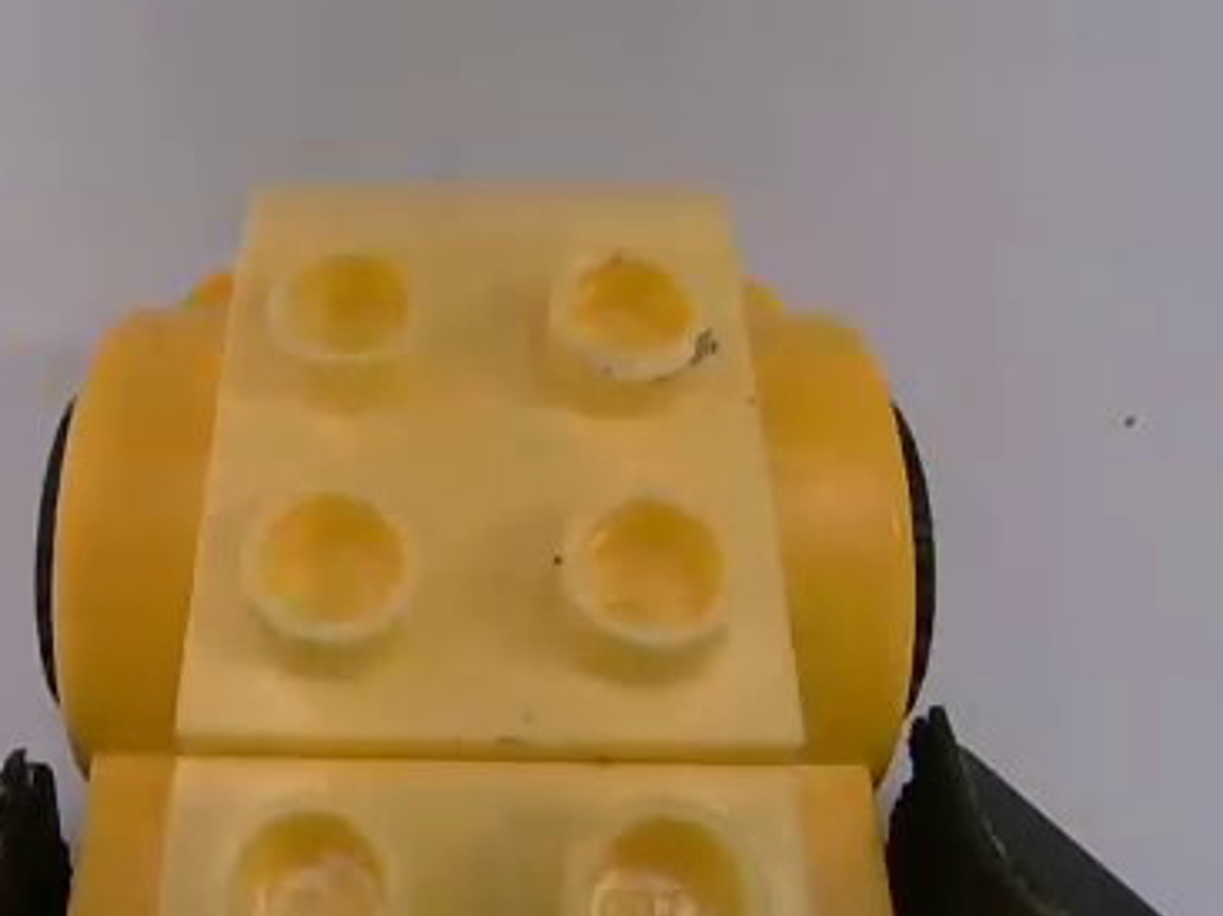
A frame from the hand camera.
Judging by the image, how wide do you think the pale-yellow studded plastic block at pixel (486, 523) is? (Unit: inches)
1.3 inches
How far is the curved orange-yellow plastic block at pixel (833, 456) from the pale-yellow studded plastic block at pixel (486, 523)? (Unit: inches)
1.0 inches
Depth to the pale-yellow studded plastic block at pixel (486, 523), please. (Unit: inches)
2.9 inches
